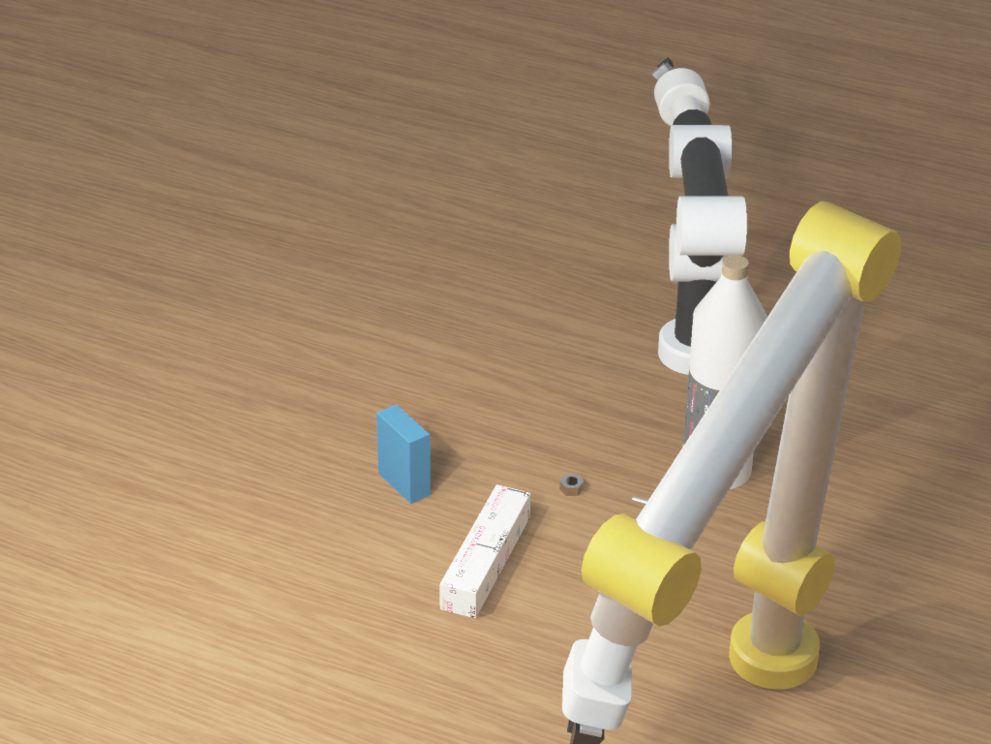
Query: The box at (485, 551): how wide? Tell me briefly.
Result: Around 0.05 metres, I'd say.
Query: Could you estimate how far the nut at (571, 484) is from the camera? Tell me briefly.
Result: I'd say 2.67 metres.
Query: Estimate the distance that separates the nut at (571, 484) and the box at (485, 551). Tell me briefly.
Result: approx 0.20 metres
